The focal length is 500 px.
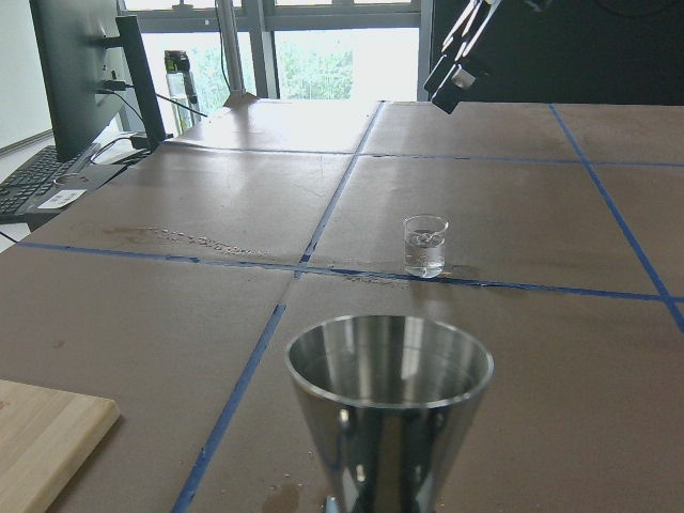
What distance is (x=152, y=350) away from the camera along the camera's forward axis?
47.8cm

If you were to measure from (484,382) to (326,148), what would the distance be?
2.645 ft

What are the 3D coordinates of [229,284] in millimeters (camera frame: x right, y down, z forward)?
(-130, 29, 571)

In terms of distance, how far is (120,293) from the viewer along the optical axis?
1.847ft

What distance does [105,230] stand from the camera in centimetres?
69.6

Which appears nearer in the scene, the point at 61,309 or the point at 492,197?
the point at 61,309

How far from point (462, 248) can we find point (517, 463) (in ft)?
1.012

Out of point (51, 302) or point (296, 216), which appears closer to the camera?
point (51, 302)

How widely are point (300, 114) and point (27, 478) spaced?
0.969 metres

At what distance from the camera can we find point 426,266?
1.872 ft

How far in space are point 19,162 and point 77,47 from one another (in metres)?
0.525

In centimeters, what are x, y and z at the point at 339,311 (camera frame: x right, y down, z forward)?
(-0.3, 5.5, 52.1)

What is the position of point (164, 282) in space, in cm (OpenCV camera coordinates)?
(-20.7, 2.7, 57.7)

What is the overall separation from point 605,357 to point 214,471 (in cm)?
34.7

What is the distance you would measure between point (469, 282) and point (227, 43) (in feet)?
3.049

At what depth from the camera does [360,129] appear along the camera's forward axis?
1.053m

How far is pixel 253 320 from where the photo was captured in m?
0.513

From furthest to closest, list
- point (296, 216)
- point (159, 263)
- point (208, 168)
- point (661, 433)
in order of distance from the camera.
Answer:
point (208, 168) → point (296, 216) → point (159, 263) → point (661, 433)

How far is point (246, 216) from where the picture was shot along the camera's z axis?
0.721m

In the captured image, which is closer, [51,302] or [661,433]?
[661,433]

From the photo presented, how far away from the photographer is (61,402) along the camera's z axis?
0.399 m

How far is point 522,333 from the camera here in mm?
480

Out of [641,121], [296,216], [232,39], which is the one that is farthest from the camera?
[232,39]
